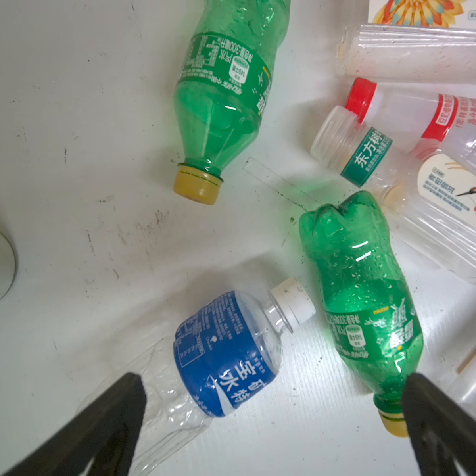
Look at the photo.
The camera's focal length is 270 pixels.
<question>With y growing downward, would a filter keeping objects whose y is smaller than the y of the green yellow-capped plastic bottle seen at (374, 324) keep the yellow cap seen at (197, 184)?</question>
<answer>Yes.</answer>
<question>Which direction, right or left, would the green yellow-capped plastic bottle seen at (374, 324) need to go to end up on the other side of the white cap seen at (292, 300) as seen by the camera?</question>
<answer>Left.</answer>
<question>To increase the gap between the yellow cap seen at (197, 184) and the white cap seen at (292, 300) by moving only the yellow cap seen at (197, 184), do I sweep it right or left in the image?</question>
<answer>Left.</answer>
<question>Tracing a straight line with your finger from the green yellow-capped plastic bottle seen at (374, 324) toward the yellow cap seen at (197, 184), do you move right or left?</question>
<answer>Left.</answer>
